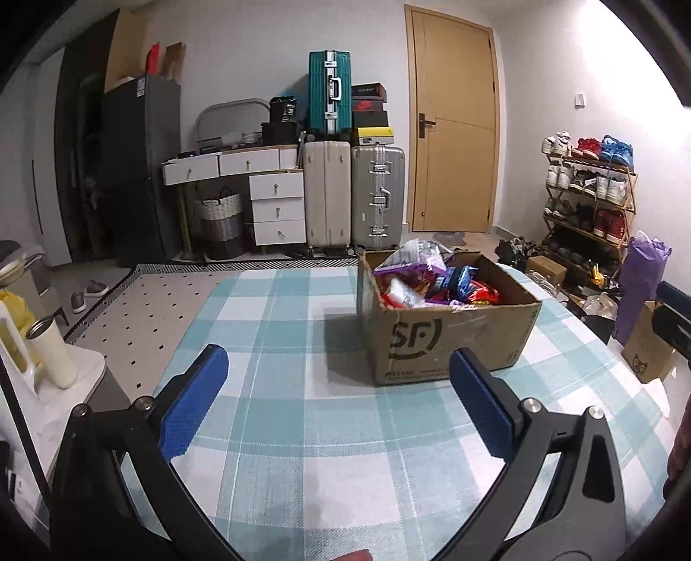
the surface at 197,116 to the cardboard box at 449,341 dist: 2.3 metres.
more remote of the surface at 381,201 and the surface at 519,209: The surface at 519,209.
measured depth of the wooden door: 2.0 metres.
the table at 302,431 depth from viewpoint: 0.2 metres.
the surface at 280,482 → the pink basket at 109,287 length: No pink basket in this image.
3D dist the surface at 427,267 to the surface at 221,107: 2.1 metres.
